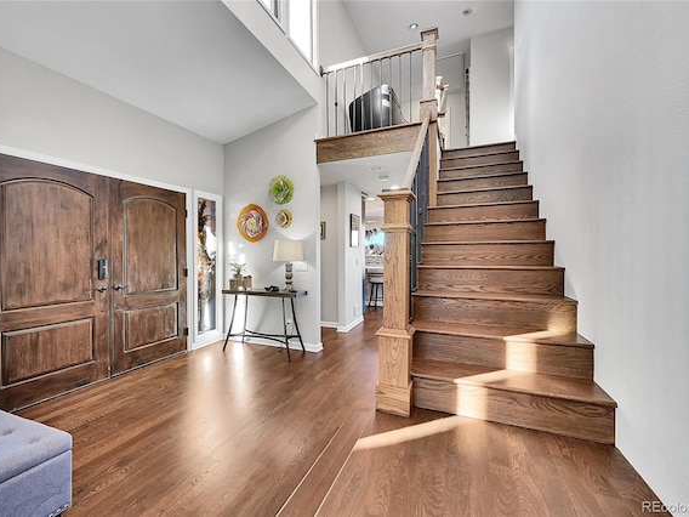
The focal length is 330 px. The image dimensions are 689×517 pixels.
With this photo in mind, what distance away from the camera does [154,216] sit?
3.57 meters

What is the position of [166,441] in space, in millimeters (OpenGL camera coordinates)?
(-1110, -1135, -2022)

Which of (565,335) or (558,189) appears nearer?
(565,335)

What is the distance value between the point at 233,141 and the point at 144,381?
3101 mm

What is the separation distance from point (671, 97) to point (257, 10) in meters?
3.02

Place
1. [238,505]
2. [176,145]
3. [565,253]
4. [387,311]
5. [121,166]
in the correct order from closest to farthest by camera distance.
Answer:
[238,505] → [387,311] → [565,253] → [121,166] → [176,145]

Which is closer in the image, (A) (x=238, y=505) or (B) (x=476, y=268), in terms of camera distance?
(A) (x=238, y=505)

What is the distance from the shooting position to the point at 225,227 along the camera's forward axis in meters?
4.50

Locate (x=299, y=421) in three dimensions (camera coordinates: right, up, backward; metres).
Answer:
(-0.32, -1.12, -2.27)

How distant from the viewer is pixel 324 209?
5334 millimetres

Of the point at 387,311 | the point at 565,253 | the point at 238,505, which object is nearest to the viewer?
the point at 238,505

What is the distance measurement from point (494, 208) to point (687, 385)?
2311 mm

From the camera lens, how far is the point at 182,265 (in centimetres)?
392

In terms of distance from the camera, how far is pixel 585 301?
199 centimetres

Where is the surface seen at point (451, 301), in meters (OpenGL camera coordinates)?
(0.75, -0.30, -2.37)

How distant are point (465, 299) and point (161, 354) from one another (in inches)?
129

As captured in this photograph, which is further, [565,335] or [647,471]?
[565,335]

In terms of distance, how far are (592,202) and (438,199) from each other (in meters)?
1.85

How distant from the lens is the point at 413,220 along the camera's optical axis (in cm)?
229

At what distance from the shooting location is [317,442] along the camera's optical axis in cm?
201

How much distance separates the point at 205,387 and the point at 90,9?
2.94 m

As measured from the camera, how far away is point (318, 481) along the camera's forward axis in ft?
5.13

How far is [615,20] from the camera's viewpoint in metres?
1.61
